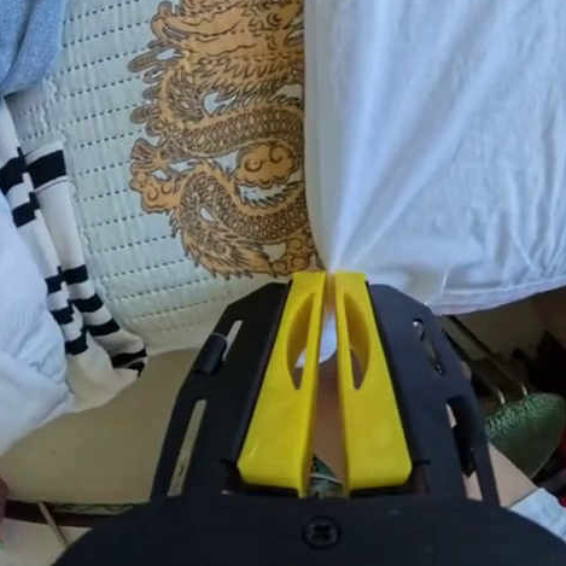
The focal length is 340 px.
camera range to the point at (x=161, y=136) ... 0.202 meters
camera range to the point at (x=248, y=233) ... 0.232 meters
camera range to the point at (x=165, y=310) ... 0.243 meters
